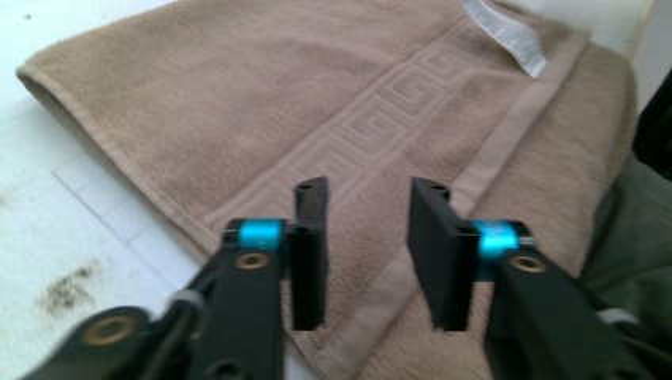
Seen from the camera, of the spot at (114, 303) and the spot at (187, 206) the further one is the spot at (187, 206).
In the real scene, the spot at (187, 206) and the spot at (114, 303) are separated by 55 mm, point to point.
From the lens, the spot at (273, 181) is about 194 mm away.
From where the picture was taken, the spot at (22, 49) is about 253 mm away.
